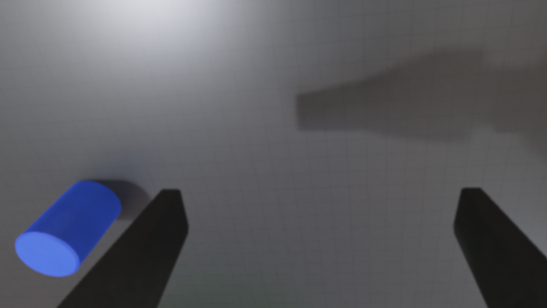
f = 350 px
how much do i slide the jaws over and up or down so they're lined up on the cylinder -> 11.0 cm left; 4.3 cm down.
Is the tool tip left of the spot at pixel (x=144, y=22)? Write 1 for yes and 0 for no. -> 0
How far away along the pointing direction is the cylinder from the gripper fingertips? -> ~3.3 cm.
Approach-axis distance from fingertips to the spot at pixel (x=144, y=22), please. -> ~6.0 cm.
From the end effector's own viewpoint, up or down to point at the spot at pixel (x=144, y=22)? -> Up.
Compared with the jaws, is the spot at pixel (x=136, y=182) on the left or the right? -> Left.
